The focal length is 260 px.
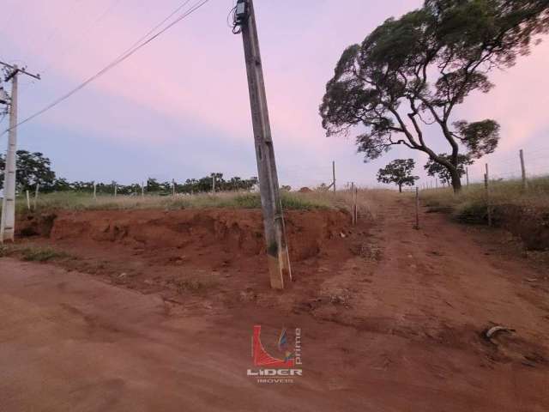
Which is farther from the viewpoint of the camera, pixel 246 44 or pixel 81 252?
pixel 81 252

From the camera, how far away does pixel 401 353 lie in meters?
2.88

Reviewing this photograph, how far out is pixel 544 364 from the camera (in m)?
2.66

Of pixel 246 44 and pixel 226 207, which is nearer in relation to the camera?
pixel 246 44

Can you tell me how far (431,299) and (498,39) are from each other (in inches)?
563

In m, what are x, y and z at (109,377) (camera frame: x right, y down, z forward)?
(-1.55, 1.60, 2.40)

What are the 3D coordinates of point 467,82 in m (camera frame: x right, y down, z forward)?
(10.59, -6.74, 14.01)

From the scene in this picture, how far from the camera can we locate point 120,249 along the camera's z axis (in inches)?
361

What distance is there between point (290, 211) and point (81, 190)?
27.2 meters

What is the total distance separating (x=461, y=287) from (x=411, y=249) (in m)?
2.52

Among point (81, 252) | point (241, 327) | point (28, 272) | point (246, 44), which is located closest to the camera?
point (241, 327)

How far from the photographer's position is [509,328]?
3.34m

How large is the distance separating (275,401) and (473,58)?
17126mm

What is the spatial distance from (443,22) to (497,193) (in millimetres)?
8667

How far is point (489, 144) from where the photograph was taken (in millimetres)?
15008

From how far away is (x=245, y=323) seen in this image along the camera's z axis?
372 cm

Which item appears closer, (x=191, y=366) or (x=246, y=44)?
(x=191, y=366)

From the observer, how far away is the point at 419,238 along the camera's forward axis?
8414 mm

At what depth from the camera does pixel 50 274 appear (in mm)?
6402

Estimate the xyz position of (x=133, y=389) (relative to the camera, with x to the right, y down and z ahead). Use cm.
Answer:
(-123, 159, 222)

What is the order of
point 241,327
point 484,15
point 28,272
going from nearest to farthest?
1. point 241,327
2. point 28,272
3. point 484,15

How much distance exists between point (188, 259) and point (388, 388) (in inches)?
241

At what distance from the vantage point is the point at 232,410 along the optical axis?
201 cm
